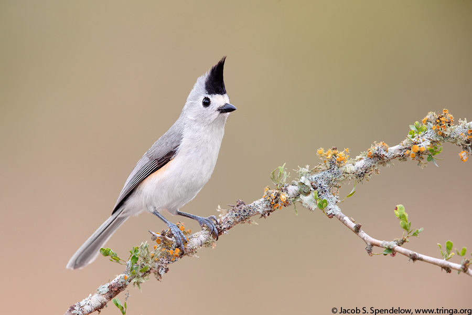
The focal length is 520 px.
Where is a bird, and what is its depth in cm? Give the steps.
Position in the image: (171, 166)
Endpoints: (75, 269), (225, 56)
Size in the image = sqrt((225 - 75)^2 + (269 - 56)^2) = 261 px
Physical size: about 15.2 cm
Distance = focal length * physical size / size in the image = 520 * 15.2 / 261 = 30.3 cm
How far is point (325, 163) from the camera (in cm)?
26.1
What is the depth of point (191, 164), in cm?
29.6
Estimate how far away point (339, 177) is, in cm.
25.7
